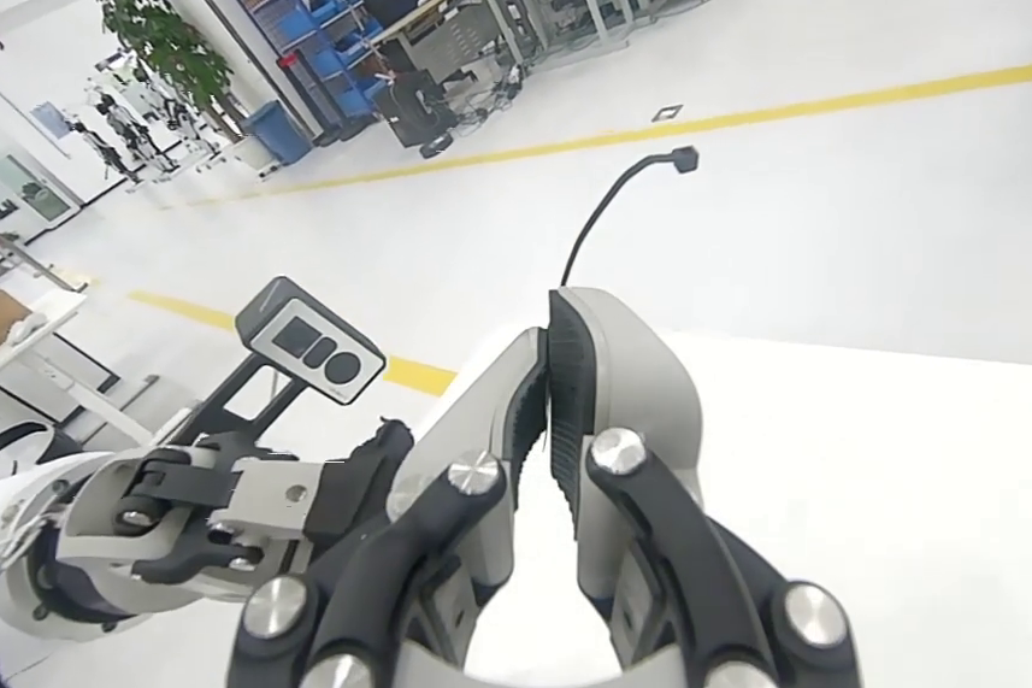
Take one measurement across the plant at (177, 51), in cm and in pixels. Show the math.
Real size ~ 50.4 cm
Edge pixels: (157, 74), (197, 30)
Size in the image = sqrt((197 - 157)**2 + (74 - 30)**2) = 59 px
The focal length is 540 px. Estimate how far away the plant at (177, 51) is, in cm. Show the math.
Depth = focal length * real size / size in the image = 540 * 50.4 / 59 = 461.3 cm
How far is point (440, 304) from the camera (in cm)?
215.2
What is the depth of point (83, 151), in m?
5.574
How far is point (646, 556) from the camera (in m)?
0.076
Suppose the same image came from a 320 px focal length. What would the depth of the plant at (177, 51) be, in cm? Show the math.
Depth = focal length * real size / size in the image = 320 * 50.4 / 59 = 273.4 cm
